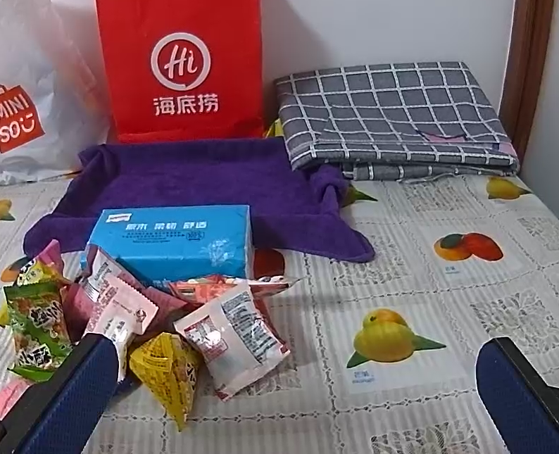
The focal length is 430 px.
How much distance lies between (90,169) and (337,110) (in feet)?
1.22

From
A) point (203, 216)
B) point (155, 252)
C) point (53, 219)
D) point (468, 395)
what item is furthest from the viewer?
point (53, 219)

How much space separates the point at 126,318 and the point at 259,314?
10.3 cm

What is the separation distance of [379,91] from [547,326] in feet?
1.51

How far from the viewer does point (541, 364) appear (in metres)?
0.31

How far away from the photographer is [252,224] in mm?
451

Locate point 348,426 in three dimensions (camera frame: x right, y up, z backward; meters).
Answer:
(0.048, -0.143, -0.286)

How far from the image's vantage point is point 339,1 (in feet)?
2.06

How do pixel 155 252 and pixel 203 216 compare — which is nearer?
pixel 155 252

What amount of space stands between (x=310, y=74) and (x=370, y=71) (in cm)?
10.2

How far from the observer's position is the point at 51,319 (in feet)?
0.97

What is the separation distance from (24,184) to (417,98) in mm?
648

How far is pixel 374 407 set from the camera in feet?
0.98

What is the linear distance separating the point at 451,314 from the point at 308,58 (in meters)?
0.49

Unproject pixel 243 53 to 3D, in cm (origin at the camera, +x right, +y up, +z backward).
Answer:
(-5.1, 23.7, -56.2)

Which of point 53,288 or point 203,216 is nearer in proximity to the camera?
point 53,288

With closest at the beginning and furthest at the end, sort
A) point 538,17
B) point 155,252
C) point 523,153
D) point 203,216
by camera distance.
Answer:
point 155,252
point 203,216
point 538,17
point 523,153

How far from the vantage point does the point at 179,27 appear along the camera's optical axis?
0.53 metres

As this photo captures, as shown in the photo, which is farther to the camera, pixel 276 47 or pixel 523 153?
pixel 523 153

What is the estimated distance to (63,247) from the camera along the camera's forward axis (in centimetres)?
46.0

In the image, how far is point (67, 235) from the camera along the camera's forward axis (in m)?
0.46

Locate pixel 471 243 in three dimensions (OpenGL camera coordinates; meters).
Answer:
(0.217, -0.020, -0.458)

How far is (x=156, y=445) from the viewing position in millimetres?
274
